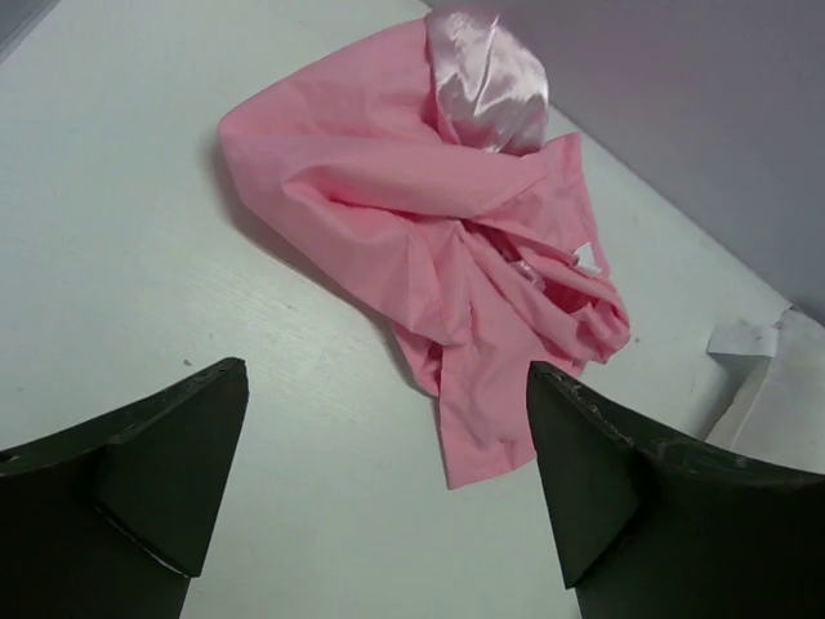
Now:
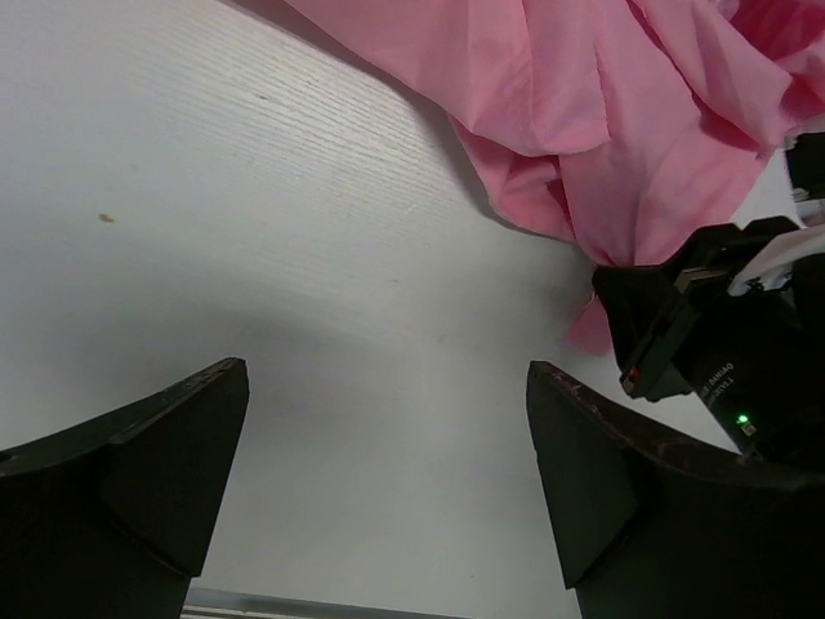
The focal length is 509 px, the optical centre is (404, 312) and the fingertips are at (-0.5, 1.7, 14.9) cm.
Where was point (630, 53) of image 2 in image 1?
[489, 301]
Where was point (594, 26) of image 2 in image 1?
[469, 285]
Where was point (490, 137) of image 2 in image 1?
[422, 334]
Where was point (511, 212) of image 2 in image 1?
[426, 384]
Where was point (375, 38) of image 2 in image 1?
[357, 281]
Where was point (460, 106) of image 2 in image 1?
[404, 318]
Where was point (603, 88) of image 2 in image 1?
[471, 314]
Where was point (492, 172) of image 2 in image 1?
[416, 359]
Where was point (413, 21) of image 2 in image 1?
[378, 276]
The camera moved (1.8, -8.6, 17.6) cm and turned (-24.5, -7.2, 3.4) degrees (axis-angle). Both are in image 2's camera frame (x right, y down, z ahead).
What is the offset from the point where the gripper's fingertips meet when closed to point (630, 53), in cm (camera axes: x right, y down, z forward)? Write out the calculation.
In image 1: (489, 301)
Lens distortion: small
With the camera's turn undone = (489, 301) rotated by (24.5, 7.2, -3.4) degrees = (563, 54)
Disparity in x = 563 - 630 = -67 px
Pixels from centre = 563 - 404 = 159 px
Depth = (focal length * move right - pixels from centre * move ahead) / disparity = (509 * 1.8 - 159 * 17.6) / (-67) = (916.2 - 2798.4) / (-67) = -1882.2 / (-67) = 28.1 cm
Right of the camera ≈ 12.6 cm
Down from the camera ≈ -14.5 cm
From the fingertips = (right, down, depth) - fingertips = (12.6, -14.5, 28.1) - (-0.5, 1.7, 14.9) = (13.1, -16.2, 13.2) cm
Between the fingers? no
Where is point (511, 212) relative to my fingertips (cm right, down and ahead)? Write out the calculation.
In image 1: (426, 384)
Lens distortion: small
With the camera's turn undone = (426, 384) rotated by (24.5, 7.2, -3.4) degrees = (491, 157)
Disparity in y = 157 - 212 = -55 px
Pixels from centre = 157 - 312 = -155 px
Depth = (focal length * move down - pixels from centre * move ahead) / disparity = (509 * (-8.6) - (-155) * 17.6) / (-55) = (-4377.4 - (-2728)) / (-55) = -1649.4 / (-55) = 30.0 cm
Right of the camera = (x - centre x) * depth / focal length = (511 - 404) * 30.0 / 509 = 6.3 cm
Down from the camera = (y - centre y) * depth / focal length = (212 - 312) * 30.0 / 509 = -5.9 cm
From the fingertips = (right, down, depth) - fingertips = (6.3, -5.9, 30.0) - (-0.5, 1.7, 14.9) = (6.8, -7.6, 15.1) cm
Between the fingers? no
